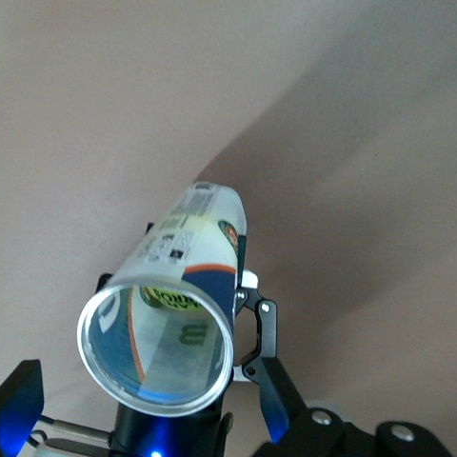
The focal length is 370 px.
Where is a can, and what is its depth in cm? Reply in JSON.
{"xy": [155, 330], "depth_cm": 21.2}
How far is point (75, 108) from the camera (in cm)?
34.9
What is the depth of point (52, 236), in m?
0.41
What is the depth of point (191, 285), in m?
0.17
